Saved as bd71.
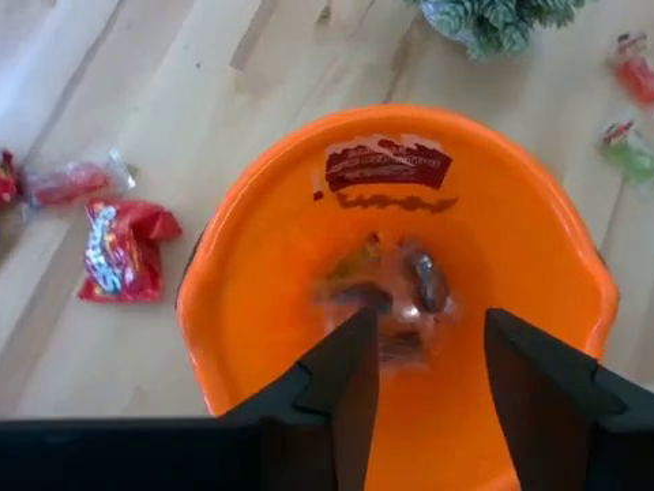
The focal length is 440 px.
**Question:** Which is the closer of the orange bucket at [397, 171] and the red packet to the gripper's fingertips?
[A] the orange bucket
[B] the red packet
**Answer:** A

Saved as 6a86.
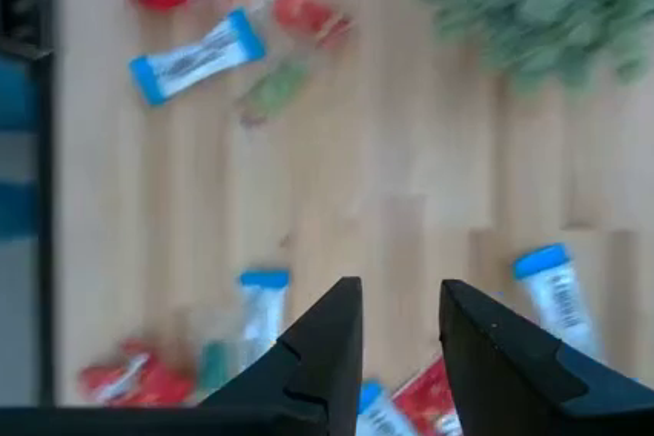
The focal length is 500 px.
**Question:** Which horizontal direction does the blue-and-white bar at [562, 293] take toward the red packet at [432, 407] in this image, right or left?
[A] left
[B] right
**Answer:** A

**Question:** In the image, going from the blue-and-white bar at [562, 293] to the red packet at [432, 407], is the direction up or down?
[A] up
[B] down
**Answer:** B

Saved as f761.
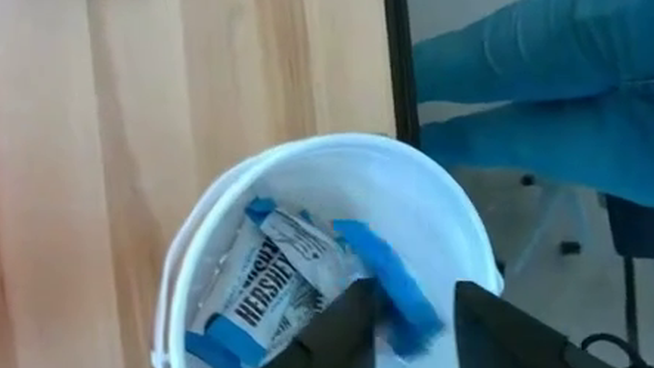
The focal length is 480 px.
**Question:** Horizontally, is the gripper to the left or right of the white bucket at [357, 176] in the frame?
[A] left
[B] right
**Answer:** B

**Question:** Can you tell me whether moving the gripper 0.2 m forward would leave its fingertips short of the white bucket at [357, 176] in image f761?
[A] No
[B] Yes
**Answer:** A

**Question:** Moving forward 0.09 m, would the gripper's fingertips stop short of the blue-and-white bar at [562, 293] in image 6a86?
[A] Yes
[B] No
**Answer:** A

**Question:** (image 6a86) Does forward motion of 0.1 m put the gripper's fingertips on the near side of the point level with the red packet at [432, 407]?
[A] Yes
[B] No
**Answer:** A

